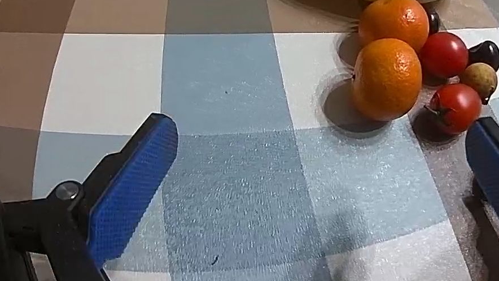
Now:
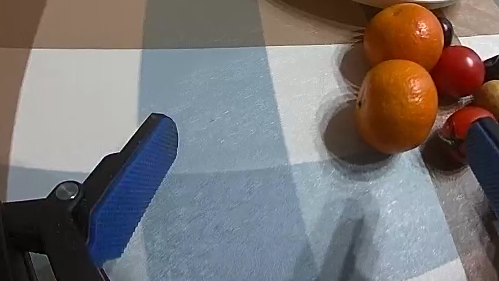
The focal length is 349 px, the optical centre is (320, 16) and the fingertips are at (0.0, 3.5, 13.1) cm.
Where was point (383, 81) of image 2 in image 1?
[372, 54]
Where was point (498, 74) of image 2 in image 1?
[481, 58]
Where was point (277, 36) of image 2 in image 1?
[283, 26]
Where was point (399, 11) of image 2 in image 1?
[388, 0]
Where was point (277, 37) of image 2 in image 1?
[283, 26]
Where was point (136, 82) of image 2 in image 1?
[160, 61]
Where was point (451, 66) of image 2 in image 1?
[437, 49]
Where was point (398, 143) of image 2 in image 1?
[387, 109]
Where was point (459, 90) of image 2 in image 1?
[445, 71]
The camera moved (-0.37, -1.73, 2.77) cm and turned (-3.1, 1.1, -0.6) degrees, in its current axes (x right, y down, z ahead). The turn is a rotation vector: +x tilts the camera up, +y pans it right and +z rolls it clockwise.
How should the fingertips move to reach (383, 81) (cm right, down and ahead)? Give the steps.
Same point in image 1: (372, 54)
Lens distortion: small
Corrected for the turn = (372, 54) rotated by (3.1, -1.1, 0.6) degrees = (365, 35)
Disparity in y = 35 − 81 = -46 px
Pixels from centre = 35 − 16 = 19 px
Depth = (focal length × move down − pixels from centre × move ahead) / disparity = (349 × (-1.73) − 19 × 2.77) / (-46) = (-603.77 − 52.63) / (-46) = -656.4 / (-46) = 14.3 cm
Right of the camera = (x − centre x) × depth / focal length = (383 − 320) × 14.3 / 349 = 2.6 cm
Down from the camera = (y − centre y) × depth / focal length = (81 − 16) × 14.3 / 349 = 2.7 cm
Offset = (right, down, depth) − fingertips = (2.6, 2.7, 14.3) − (0.0, 3.5, 13.1) = (2.6, -0.8, 1.2) cm
Is that point where the fingertips would close? maybe
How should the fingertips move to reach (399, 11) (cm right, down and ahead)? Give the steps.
Same point in image 1: (388, 0)
Lens distortion: small
Corrected for the turn = (388, 0) rotated by (3.1, -1.1, 0.6) degrees = (382, -18)
Disparity in y = -18 − 11 = -29 px
Pixels from centre = -18 − 16 = -34 px
Depth = (focal length × move down − pixels from centre × move ahead) / disparity = (349 × (-1.73) − (-34) × 2.77) / (-29) = (-603.77 − (-94.18)) / (-29) = -509.59 / (-29) = 17.6 cm
Right of the camera = (x − centre x) × depth / focal length = (399 − 320) × 17.6 / 349 = 4.0 cm
Down from the camera = (y − centre y) × depth / focal length = (11 − 16) × 17.6 / 349 = -0.3 cm
Offset = (right, down, depth) − fingertips = (4.0, -0.3, 17.6) − (0.0, 3.5, 13.1) = (4.0, -3.8, 4.5) cm
Is that point where the fingertips would close? no
